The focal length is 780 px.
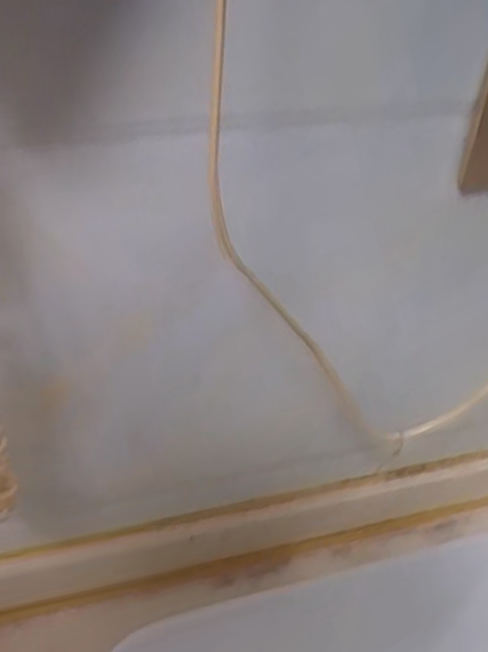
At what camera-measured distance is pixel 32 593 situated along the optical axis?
0.622 metres

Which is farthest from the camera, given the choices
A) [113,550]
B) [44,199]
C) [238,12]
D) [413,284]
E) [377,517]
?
[377,517]

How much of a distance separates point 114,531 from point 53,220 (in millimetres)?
290

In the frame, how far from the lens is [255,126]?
425 millimetres

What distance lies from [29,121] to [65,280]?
0.337 ft

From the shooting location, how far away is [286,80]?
1.345ft

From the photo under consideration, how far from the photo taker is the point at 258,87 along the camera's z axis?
0.406 metres

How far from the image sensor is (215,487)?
0.626 m

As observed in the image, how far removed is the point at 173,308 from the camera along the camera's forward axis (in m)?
0.497

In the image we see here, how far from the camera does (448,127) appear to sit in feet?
1.536

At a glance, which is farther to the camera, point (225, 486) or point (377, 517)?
point (377, 517)

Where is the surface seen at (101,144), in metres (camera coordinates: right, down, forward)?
(-0.070, -0.089, 0.399)

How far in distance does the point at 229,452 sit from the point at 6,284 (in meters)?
0.237

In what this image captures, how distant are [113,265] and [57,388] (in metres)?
0.098

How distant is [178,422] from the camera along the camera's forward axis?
567 mm

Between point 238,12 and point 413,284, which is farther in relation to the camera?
point 413,284

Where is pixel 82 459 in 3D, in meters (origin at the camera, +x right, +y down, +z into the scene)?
(-0.116, 0.096, 0.561)

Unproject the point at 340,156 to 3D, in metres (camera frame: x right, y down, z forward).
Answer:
(0.056, -0.098, 0.459)

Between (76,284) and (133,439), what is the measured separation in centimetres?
14.8

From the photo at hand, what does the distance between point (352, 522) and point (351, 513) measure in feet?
0.045

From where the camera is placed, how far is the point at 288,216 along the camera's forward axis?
48.6 cm

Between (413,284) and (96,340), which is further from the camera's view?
(413,284)

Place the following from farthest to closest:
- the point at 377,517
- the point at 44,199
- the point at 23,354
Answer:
the point at 377,517 > the point at 23,354 > the point at 44,199
